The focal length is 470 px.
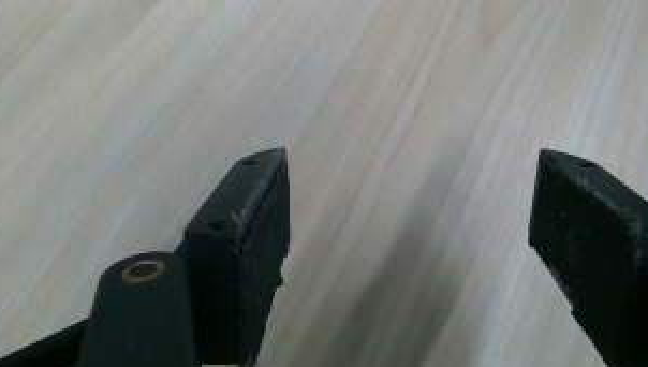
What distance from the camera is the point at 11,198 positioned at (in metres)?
0.133

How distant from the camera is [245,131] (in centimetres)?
13.9

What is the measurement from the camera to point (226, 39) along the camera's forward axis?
0.482ft

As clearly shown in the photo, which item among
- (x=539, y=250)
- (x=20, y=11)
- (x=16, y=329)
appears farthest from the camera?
(x=20, y=11)

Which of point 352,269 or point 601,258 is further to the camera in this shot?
point 352,269

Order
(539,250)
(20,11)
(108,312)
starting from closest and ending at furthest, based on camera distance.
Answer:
(108,312), (539,250), (20,11)

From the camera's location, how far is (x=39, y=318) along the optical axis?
125mm

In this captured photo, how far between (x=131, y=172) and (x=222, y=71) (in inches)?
1.54

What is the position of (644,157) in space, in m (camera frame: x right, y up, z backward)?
(0.103, 0.008, -0.140)

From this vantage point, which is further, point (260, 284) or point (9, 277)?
point (9, 277)

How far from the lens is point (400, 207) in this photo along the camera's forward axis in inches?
5.30

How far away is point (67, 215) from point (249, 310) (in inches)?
3.21

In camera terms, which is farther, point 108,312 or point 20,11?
point 20,11

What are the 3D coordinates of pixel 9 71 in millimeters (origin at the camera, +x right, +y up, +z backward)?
(-91, 33, -142)

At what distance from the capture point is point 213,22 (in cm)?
14.8

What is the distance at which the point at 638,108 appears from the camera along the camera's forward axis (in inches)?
5.68

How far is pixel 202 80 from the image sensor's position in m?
0.143

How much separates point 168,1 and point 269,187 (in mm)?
96

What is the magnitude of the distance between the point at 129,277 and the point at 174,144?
2.99 inches

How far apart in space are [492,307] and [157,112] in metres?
0.111

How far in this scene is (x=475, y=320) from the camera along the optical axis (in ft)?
0.416

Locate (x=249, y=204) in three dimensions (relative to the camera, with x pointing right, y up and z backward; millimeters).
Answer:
(-12, -3, -77)
